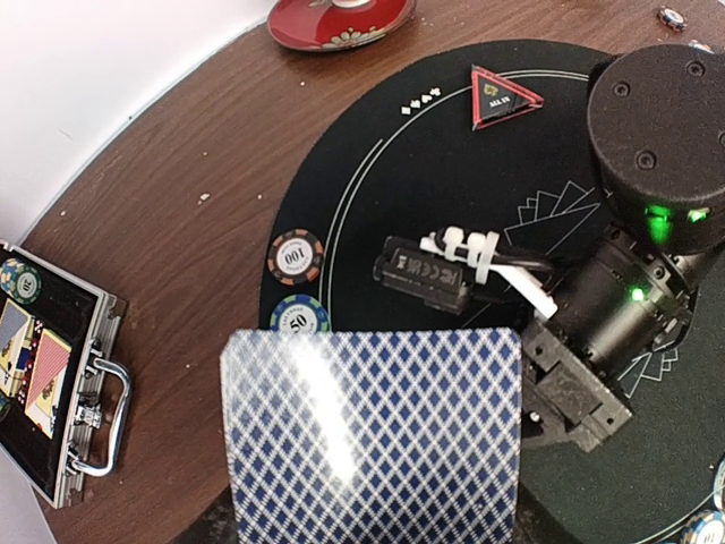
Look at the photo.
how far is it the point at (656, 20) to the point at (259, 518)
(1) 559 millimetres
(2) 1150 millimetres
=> 1
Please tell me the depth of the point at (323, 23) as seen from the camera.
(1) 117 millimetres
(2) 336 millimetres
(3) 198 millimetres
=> 2
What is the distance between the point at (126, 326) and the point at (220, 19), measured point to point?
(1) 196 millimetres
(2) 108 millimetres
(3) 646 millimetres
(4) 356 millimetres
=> 4
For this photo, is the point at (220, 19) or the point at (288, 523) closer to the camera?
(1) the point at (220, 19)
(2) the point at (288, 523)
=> 2
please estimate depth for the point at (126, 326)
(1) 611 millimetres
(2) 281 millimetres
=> 2
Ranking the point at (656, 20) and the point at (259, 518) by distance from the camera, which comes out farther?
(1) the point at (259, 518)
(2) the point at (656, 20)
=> 2
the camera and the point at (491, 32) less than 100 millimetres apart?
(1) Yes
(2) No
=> 2
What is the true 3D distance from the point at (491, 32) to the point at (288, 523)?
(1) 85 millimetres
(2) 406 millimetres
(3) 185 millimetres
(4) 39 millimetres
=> 2
